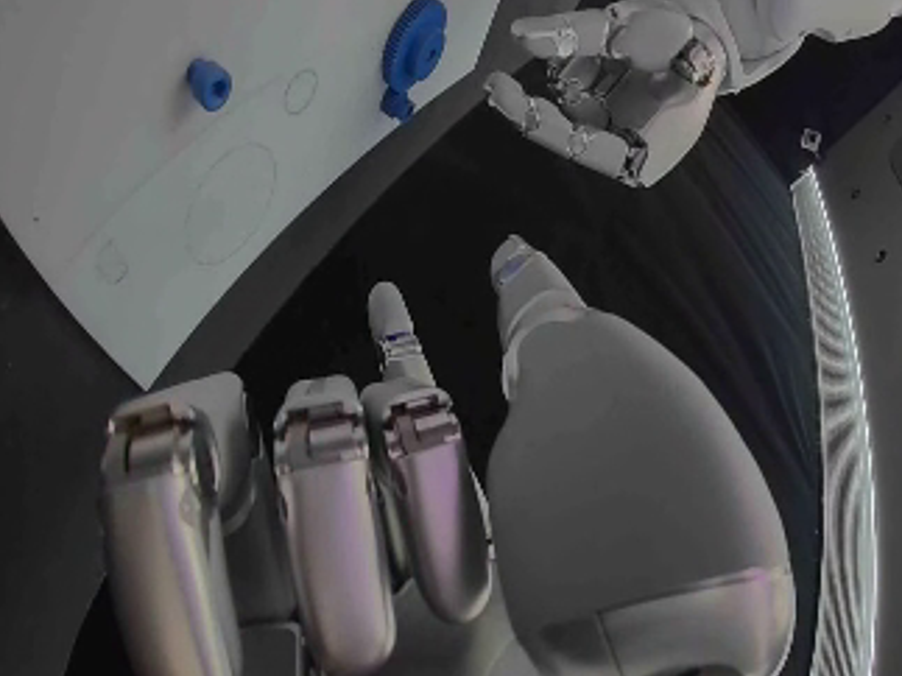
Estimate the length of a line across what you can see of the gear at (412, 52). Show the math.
Real span ≈ 7.6 cm
Edges: (383, 111), (438, 1)
Span in the image = √((438 - 383)² + (111 - 1)²) = 123 px
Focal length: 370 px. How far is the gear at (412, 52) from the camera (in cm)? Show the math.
Depth = focal length · real span / span in the image = 370 · 7.6 / 123 = 22.9 cm
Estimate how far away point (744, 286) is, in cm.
139.0
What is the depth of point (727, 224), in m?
1.51
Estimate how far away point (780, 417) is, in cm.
121.0
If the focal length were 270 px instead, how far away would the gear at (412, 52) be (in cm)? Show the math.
Depth = focal length · real span / span in the image = 270 · 7.6 / 123 = 16.7 cm
